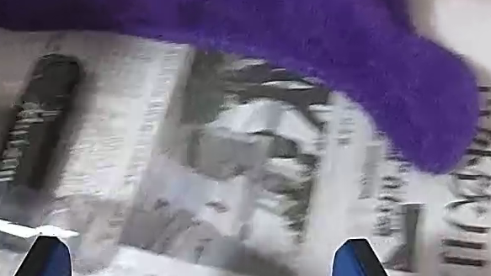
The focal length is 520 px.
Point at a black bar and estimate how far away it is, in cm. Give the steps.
Location: (32, 132)
Edge pixels: (1, 140), (58, 160)
Size in the image = sqrt((58 - 1)^2 + (160 - 140)^2) = 60 px
Physical size: about 2.3 cm
Distance = focal length * physical size / size in the image = 520 * 2.3 / 60 = 19.9 cm
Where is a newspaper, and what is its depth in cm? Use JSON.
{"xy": [487, 216], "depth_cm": 14.5}
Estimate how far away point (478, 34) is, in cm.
17.3
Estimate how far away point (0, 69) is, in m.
0.219
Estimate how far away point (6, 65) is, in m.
0.220
